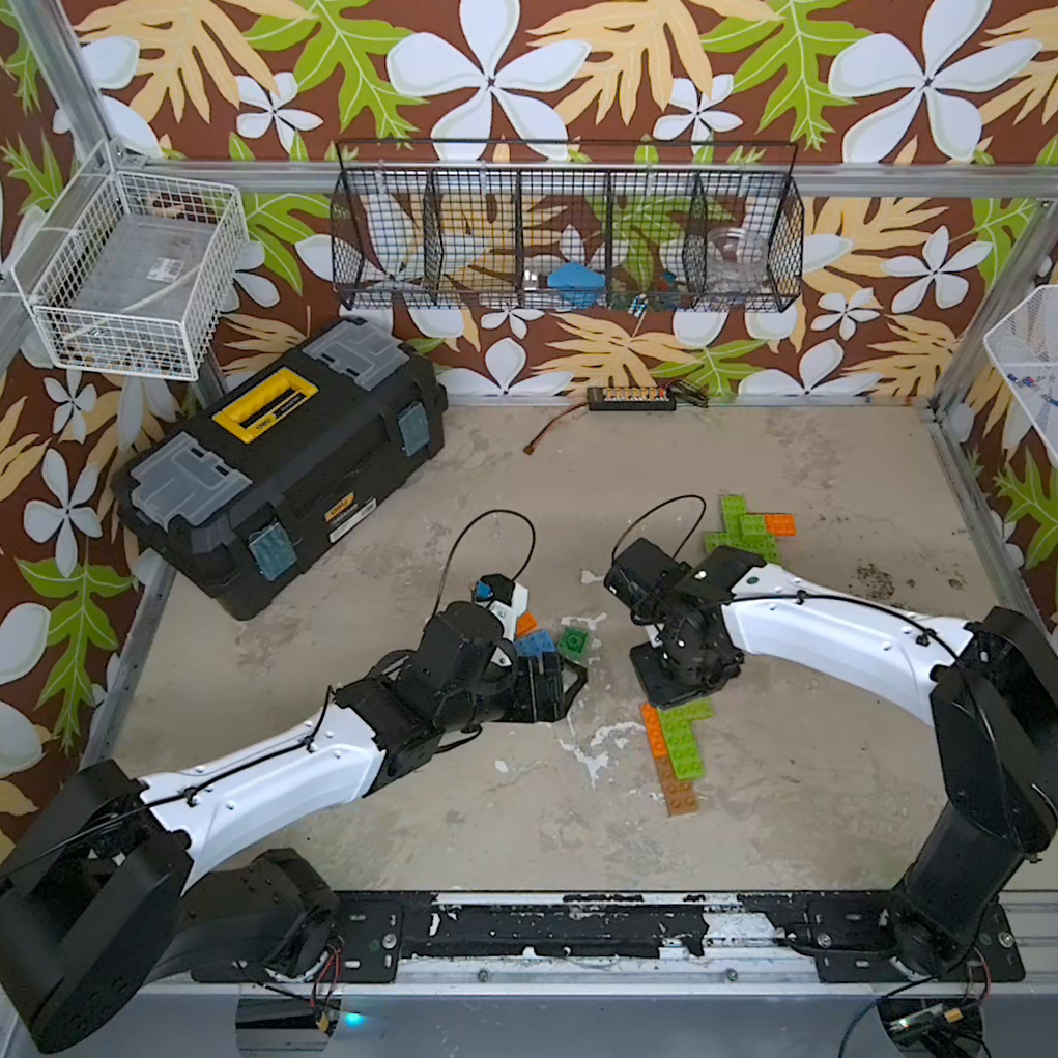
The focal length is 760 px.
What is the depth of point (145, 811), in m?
0.453
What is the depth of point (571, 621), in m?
0.987
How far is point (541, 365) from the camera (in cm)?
122.8
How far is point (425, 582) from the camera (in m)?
1.021
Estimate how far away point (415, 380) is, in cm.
102.7
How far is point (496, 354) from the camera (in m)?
1.203
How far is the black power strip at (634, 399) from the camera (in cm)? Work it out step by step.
Actual span ≈ 14.8 cm
Edge pixels: (588, 399), (680, 399)
Span in pixels = 680 − 588 = 92 px
Distance from the camera = focal length × actual span / span in pixels = 760 × 14.8 / 92 = 122.3 cm
